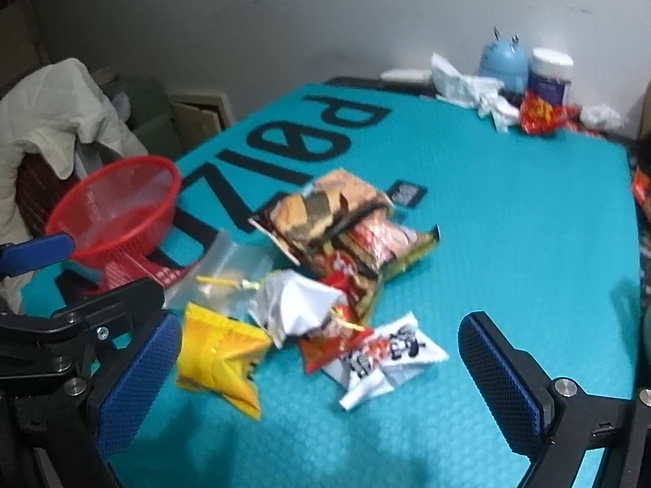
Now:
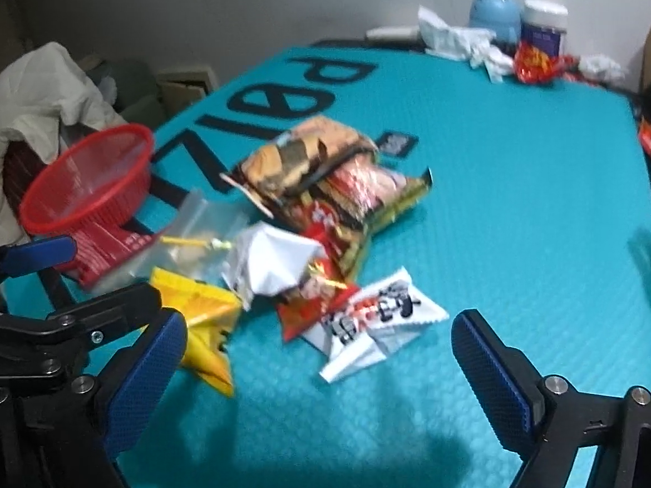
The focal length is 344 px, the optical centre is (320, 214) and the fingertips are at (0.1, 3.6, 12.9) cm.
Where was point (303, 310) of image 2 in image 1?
[323, 346]
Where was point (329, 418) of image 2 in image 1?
[343, 439]
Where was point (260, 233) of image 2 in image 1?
[291, 281]
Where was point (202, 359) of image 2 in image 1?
[234, 386]
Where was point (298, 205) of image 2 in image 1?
[320, 253]
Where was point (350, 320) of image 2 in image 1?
[366, 358]
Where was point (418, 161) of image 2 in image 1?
[426, 211]
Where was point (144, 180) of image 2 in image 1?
[169, 213]
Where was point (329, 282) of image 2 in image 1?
[348, 325]
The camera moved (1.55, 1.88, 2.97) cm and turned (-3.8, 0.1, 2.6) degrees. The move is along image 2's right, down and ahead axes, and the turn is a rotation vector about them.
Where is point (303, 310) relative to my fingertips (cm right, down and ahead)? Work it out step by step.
Same point in image 1: (323, 346)
Lens distortion: small
Corrected for the turn = (323, 346) rotated by (3.8, -0.1, -2.6) degrees = (328, 320)
Parallax in x = 328 − 303 = 25 px
Pixels from centre = 328 − 320 = 8 px
Depth = (focal length × move right − pixels from centre × move ahead) ÷ parallax = (344 × 1.55 − 8 × 2.97) ÷ 25 = (533.2 − 23.76) ÷ 25 = 509.44 ÷ 25 = 20.4 cm
Right of the camera = (x − centre x) × depth ÷ focal length = (303 − 320) × 20.4 ÷ 344 = -1.0 cm
Down from the camera = (y − centre y) × depth ÷ focal length = (310 − 214) × 20.4 ÷ 344 = 5.7 cm
Offset = (right, down, depth) − fingertips = (-1.0, 5.7, 20.4) − (0.1, 3.6, 12.9) = (-1.1, 2.1, 7.5) cm
Between the fingers? no
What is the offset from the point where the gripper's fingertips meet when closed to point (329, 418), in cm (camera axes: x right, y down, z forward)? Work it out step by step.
Same point in image 1: (343, 439)
Lens distortion: too large to triangulate
Estimated depth ≈ 16.0 cm
Right of the camera ≈ 0.5 cm
Down from the camera ≈ 10.9 cm
Offset = (right, down, depth) − fingertips = (0.5, 10.9, 16.0) − (0.1, 3.6, 12.9) = (0.4, 7.3, 3.1) cm
Between the fingers? no
